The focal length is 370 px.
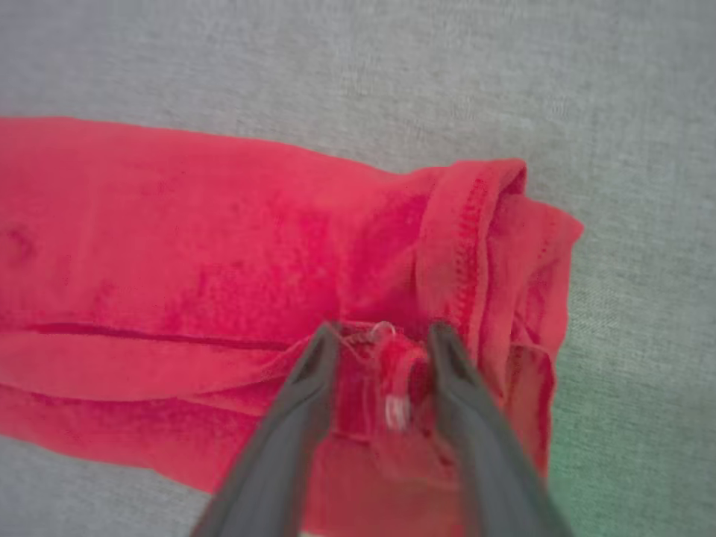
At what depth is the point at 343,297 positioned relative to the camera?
0.108m

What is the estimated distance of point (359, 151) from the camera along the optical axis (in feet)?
0.439

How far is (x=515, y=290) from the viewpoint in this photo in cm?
9.2

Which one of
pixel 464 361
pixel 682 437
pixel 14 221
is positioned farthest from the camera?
pixel 14 221

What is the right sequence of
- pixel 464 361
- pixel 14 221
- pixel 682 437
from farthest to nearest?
pixel 14 221 > pixel 682 437 > pixel 464 361

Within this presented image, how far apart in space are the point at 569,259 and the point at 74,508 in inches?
7.59

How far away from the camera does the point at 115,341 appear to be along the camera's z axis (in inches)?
4.78

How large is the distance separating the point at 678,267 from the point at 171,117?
19.3cm

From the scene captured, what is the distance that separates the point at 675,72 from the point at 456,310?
131 millimetres

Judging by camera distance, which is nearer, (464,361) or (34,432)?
(464,361)

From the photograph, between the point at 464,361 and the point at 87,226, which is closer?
the point at 464,361

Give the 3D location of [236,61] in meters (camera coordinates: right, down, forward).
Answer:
(-0.050, -0.085, 0.151)

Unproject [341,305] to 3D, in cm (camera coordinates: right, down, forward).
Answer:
(-0.5, 1.1, 10.8)

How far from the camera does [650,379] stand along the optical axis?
0.348ft

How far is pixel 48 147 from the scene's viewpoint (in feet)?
0.441

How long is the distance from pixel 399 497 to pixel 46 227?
149 mm

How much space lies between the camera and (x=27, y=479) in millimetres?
140

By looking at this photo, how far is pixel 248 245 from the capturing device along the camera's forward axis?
118 millimetres

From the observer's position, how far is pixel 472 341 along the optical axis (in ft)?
0.292

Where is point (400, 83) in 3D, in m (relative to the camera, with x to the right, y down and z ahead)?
(0.016, -0.071, 0.137)

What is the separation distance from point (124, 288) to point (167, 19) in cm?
12.5

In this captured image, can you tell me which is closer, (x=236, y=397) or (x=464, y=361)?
(x=464, y=361)

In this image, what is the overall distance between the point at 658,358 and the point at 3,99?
28.8 centimetres
